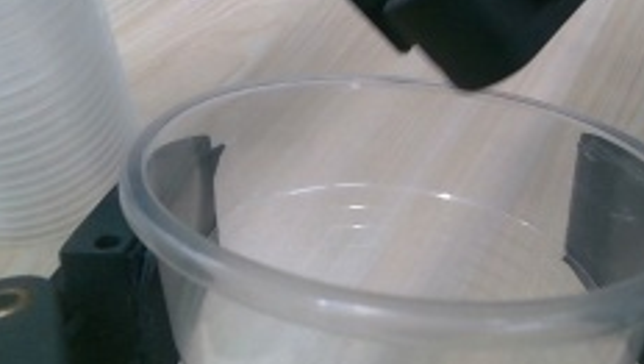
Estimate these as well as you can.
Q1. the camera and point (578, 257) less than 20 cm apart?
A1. Yes.

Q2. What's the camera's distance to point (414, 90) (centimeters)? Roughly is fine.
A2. ~13 cm.

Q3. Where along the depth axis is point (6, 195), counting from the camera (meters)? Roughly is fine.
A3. ~0.18 m.

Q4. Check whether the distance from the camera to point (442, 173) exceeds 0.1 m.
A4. Yes.

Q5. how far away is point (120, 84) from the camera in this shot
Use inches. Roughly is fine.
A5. ~8 in.

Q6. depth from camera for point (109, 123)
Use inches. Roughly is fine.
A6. ~8 in.

